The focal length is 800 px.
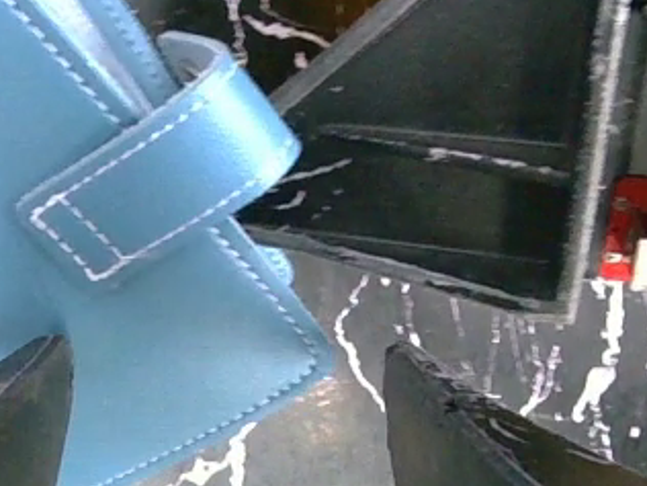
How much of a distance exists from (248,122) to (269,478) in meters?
0.12

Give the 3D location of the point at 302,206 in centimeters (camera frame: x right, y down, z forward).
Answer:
(-0.5, -0.7, 15.8)

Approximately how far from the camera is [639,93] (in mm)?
134

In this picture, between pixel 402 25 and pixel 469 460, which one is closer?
pixel 469 460

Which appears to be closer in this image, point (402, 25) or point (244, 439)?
point (402, 25)

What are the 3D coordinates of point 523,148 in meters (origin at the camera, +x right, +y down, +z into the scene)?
(0.034, -0.016, 0.142)

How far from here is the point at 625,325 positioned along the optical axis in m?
0.29

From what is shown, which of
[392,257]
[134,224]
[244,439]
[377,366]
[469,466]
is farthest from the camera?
[377,366]

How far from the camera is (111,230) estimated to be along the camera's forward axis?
0.13 m

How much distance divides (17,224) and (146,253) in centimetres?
2.2

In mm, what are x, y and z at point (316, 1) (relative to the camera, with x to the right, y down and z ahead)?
(-2, -63, 210)

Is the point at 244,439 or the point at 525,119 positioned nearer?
the point at 525,119

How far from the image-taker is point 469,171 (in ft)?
0.48

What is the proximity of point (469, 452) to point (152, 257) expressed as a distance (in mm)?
61

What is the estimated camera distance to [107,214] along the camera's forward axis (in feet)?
0.41

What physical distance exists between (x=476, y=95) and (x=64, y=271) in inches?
3.04

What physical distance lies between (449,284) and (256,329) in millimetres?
35

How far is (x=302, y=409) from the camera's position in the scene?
8.63 inches

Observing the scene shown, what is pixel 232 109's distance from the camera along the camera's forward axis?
12.0 centimetres

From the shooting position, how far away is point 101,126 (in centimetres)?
12.0

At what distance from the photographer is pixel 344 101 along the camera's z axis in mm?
150

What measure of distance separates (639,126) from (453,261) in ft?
0.12

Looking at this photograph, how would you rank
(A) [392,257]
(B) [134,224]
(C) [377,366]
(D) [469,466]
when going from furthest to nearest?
(C) [377,366], (A) [392,257], (B) [134,224], (D) [469,466]
